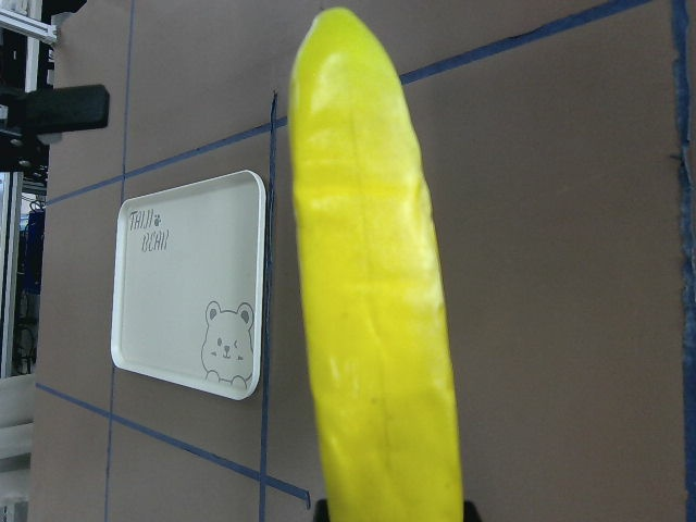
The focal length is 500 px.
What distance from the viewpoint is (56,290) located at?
3.398 ft

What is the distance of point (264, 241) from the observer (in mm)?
578

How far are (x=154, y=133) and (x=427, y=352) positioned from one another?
2.512ft

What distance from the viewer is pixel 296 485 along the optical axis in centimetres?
51.8

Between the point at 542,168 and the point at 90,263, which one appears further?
the point at 90,263

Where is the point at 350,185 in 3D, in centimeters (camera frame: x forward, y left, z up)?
(12.9, 0.0, 1.9)

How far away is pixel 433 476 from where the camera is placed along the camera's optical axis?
0.402 ft

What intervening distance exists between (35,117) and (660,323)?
0.454 m

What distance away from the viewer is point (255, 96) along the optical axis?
2.007 feet

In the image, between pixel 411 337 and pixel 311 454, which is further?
pixel 311 454

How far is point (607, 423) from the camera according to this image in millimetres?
325

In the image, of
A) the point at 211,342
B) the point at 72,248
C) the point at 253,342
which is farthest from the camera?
the point at 72,248

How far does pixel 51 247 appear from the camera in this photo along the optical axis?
1.075m

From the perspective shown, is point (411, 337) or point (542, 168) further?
point (542, 168)

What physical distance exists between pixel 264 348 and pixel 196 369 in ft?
0.473

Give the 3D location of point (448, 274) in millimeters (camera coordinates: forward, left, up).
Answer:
(412, -81, -13)

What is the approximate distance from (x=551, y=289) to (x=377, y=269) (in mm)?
266

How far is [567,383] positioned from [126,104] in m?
0.821

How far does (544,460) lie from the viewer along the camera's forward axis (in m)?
0.351

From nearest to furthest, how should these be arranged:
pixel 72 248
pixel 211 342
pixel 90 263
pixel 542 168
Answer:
1. pixel 542 168
2. pixel 211 342
3. pixel 90 263
4. pixel 72 248

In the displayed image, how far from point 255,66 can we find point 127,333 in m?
0.462

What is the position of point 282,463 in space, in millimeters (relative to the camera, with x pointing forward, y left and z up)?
(535, 71, -218)

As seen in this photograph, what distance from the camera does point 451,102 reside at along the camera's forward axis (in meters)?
0.421
